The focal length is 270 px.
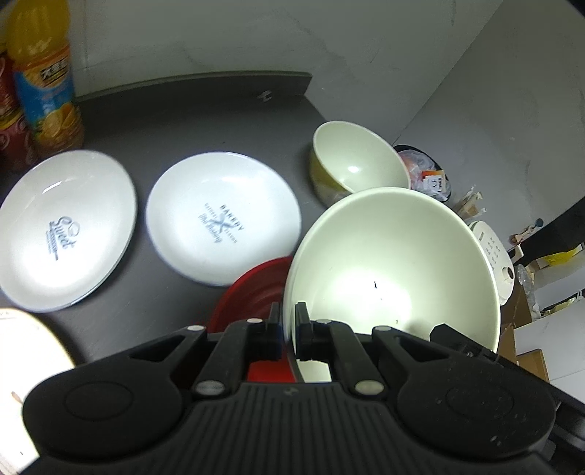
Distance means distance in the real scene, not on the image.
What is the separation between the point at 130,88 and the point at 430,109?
0.89 meters

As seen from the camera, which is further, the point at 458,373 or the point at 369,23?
the point at 369,23

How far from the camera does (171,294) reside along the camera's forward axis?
255 mm

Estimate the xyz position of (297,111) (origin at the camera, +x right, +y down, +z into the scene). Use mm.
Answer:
(14, -247, 464)

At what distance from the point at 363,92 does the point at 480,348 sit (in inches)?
25.81

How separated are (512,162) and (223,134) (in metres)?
0.81

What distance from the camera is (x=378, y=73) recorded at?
21.80 inches

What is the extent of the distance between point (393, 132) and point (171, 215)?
868mm

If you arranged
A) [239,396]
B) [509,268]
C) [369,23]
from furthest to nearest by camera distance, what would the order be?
[509,268], [369,23], [239,396]

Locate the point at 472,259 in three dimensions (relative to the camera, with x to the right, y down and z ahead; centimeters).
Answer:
(12.9, 1.0, 16.1)

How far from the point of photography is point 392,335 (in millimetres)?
89

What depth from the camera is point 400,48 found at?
489mm

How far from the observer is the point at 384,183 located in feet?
1.26

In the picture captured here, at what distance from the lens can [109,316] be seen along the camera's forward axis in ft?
0.72

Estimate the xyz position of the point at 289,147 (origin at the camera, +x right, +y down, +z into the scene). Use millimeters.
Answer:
(-2, -153, 408)

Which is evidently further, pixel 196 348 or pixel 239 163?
pixel 239 163

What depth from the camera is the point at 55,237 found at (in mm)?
225

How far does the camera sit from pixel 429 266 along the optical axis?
187mm

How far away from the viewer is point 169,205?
0.910 feet

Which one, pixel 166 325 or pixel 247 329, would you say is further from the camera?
pixel 166 325

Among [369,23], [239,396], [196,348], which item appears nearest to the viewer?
[239,396]

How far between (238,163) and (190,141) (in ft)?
0.31

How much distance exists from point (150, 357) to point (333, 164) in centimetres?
37.6
